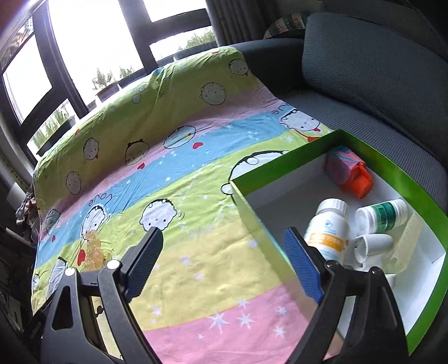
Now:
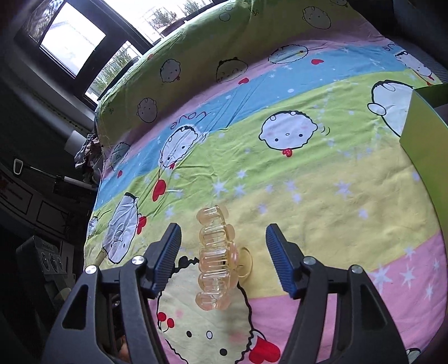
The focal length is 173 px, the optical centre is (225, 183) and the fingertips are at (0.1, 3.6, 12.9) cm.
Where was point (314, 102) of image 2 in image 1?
[179, 190]
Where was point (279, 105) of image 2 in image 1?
[156, 193]
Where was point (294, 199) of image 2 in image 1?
[155, 268]
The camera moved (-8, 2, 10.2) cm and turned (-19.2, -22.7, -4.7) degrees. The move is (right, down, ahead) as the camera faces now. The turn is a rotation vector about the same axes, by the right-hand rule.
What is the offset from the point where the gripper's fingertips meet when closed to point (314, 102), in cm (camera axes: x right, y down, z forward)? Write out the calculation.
Match in image 1: (179, 190)
Lens distortion: too large to triangulate
Estimated depth ~ 19.9 cm
Right of the camera ~ 12.5 cm
Down from the camera ~ -11.3 cm
From the fingertips = (right, down, depth) - fingertips = (12.5, -11.3, 19.9) - (0.1, 3.6, 12.9) = (12.4, -14.9, 7.0) cm
Between the fingers? no
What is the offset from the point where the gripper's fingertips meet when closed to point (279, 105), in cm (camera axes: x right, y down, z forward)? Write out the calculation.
Match in image 1: (156, 193)
Lens distortion: too large to triangulate
Estimated depth ~ 23.3 cm
Right of the camera ~ 8.2 cm
Down from the camera ~ -11.8 cm
From the fingertips = (right, down, depth) - fingertips = (8.2, -11.8, 23.3) - (0.1, 3.6, 12.9) = (8.1, -15.4, 10.4) cm
Between the fingers? no
